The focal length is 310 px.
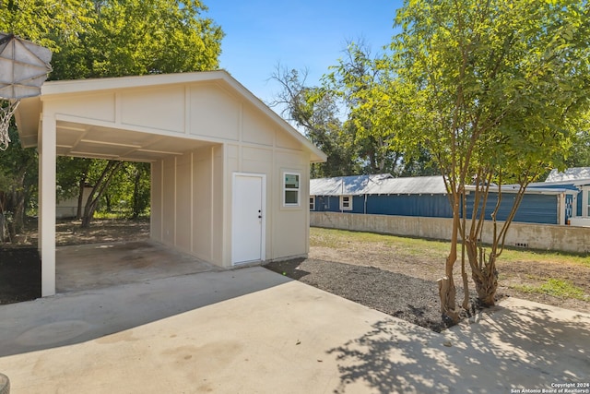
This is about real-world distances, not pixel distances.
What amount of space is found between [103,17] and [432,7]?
13.9 meters

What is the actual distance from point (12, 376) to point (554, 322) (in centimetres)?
613

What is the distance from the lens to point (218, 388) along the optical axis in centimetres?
259

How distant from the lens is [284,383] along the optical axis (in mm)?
2695

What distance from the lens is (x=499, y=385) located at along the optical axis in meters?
2.70

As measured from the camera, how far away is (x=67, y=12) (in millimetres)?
7152

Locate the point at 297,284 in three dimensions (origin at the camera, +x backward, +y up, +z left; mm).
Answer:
(-5730, -1638, -43)

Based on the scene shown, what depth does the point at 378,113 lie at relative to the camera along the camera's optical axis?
483 centimetres

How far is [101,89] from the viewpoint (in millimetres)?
4965

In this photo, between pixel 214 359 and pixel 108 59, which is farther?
pixel 108 59

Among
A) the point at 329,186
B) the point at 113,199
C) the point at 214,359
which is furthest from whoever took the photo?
the point at 113,199

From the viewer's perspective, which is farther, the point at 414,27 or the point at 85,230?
the point at 85,230

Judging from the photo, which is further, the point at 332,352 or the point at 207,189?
the point at 207,189

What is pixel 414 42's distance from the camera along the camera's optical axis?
161 inches

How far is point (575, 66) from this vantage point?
11.4ft

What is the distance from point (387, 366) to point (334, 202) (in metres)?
17.4

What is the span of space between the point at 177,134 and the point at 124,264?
3394mm

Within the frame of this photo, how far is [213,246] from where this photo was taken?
713 centimetres

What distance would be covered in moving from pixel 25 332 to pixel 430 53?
19.8ft

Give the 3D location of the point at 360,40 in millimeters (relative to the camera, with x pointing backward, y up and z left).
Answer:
(-19953, 10203, -4291)

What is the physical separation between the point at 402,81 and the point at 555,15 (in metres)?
1.80

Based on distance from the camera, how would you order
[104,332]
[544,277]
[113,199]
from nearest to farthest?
[104,332], [544,277], [113,199]

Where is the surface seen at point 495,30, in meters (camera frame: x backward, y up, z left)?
(-3.57, 1.93, -2.33)
